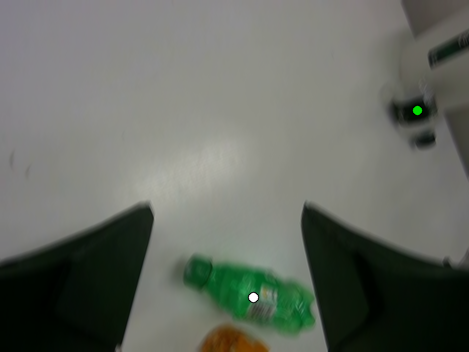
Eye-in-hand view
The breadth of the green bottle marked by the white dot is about 5.2 cm.
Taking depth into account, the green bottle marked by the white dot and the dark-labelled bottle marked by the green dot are 44.9 cm apart.
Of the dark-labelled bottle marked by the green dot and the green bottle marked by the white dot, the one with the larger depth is the dark-labelled bottle.
